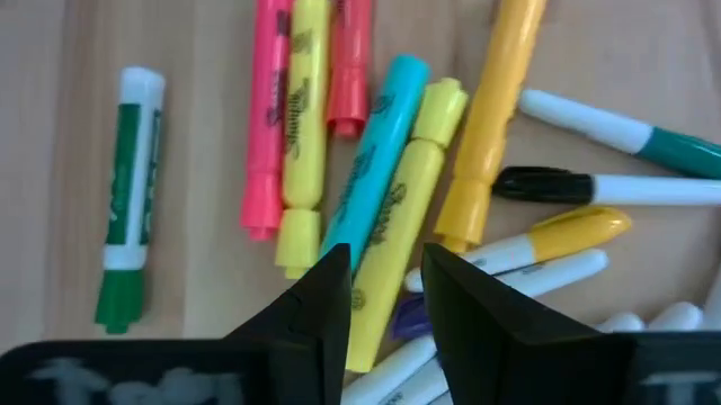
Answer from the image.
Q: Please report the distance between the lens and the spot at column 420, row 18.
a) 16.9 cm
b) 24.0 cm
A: a
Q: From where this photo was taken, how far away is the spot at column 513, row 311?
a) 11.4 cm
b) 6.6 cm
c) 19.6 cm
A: b
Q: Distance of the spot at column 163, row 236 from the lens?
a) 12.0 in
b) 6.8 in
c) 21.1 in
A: b
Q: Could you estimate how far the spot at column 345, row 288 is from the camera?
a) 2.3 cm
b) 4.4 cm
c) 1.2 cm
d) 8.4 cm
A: d
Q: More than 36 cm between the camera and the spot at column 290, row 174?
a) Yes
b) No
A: b
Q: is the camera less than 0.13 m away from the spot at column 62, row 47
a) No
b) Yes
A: a
